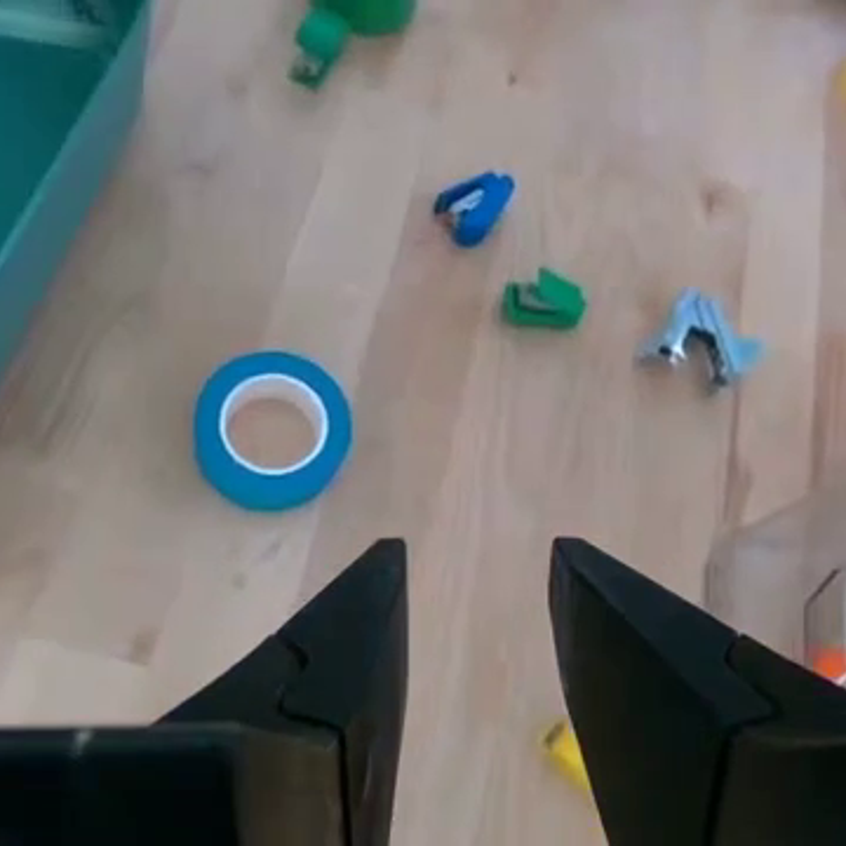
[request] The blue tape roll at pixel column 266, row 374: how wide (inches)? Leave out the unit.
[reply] 2.4
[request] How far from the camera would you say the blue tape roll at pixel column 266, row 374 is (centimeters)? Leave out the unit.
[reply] 30.8
